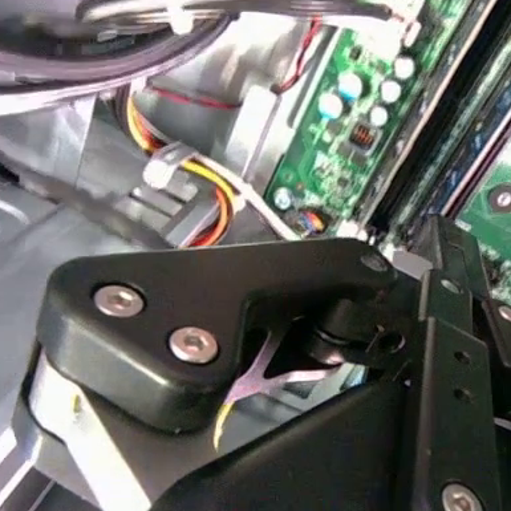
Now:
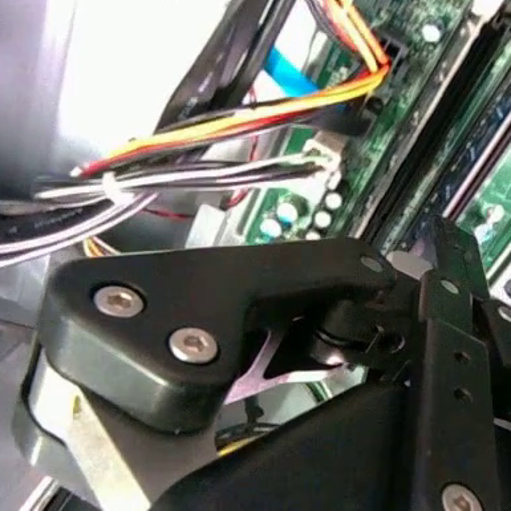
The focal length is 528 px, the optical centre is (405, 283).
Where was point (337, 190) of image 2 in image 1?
[412, 52]
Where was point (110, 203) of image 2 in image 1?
[168, 33]
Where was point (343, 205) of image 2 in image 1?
[412, 79]
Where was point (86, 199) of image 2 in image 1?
[144, 21]
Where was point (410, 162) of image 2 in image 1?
[491, 24]
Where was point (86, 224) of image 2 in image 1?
[140, 61]
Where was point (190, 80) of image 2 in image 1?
out of view
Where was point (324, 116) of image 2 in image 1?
out of view
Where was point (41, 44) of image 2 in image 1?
out of view
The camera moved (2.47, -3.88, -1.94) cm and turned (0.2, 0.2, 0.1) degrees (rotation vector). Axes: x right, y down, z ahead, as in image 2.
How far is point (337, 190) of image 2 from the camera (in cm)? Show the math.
Same point in image 1: (412, 52)
Lens distortion: small
Corrected for the turn = (412, 52) rotated by (-0.2, -0.2, -0.1) degrees = (410, 54)
Shift in y = 54 − 190 = -136 px
Pixels from centre = 54 − 283 = -229 px
Depth = (focal length × move down − pixels from centre × move ahead) ÷ shift = (528 × (-3.88) − (-229) × (-1.94)) ÷ (-136) = (-2048.64 − 444.26) ÷ (-136) = -2492.9 ÷ (-136) = 18.3 cm
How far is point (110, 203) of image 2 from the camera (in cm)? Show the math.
Same point in image 1: (168, 33)
Lens distortion: small
Corrected for the turn = (168, 33) rotated by (-0.2, -0.2, -0.1) degrees = (166, 35)
Shift in y = 35 − 203 = -168 px
Pixels from centre = 35 − 283 = -248 px
Depth = (focal length × move down − pixels from centre × move ahead) ÷ shift = (528 × (-3.88) − (-248) × (-1.94)) ÷ (-168) = (-2048.64 − 481.12) ÷ (-168) = -2529.76 ÷ (-168) = 15.1 cm
